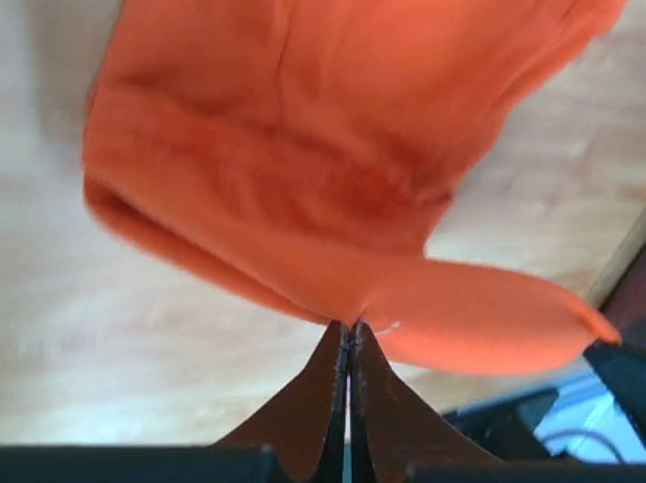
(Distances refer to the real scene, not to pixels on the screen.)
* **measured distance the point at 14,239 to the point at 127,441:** 177 mm
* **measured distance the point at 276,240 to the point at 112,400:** 167 mm
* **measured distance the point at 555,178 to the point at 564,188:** 20 mm
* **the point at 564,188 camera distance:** 464 mm
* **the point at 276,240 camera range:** 272 mm
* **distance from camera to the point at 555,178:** 450 mm
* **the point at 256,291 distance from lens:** 283 mm
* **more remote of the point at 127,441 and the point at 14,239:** the point at 127,441
